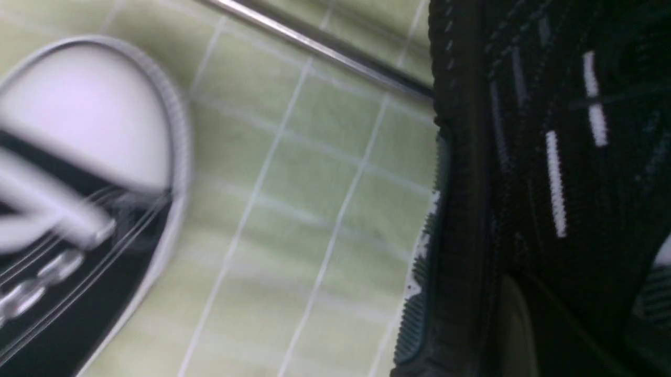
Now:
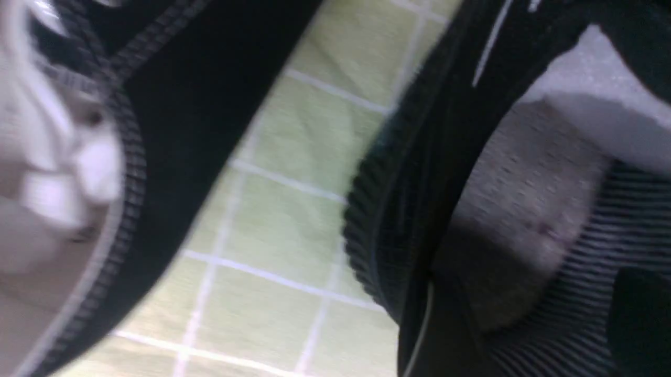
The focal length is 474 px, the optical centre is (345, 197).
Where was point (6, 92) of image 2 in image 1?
out of view
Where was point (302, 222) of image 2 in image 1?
out of view
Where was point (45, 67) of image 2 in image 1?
out of view
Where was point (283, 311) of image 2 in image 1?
out of view
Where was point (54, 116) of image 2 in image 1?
out of view
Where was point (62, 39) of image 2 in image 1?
out of view
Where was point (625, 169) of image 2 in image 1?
out of view
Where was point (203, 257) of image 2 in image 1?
out of view
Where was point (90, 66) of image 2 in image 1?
out of view
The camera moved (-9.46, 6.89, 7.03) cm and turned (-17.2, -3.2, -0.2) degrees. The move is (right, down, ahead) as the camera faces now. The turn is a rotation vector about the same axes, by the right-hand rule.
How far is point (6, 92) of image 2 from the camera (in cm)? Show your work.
In image 1: out of view, so can't triangulate
Depth by eye ≈ 13.6 cm
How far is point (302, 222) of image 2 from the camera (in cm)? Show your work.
In image 1: out of view, so can't triangulate
Depth by eye ≈ 19.4 cm
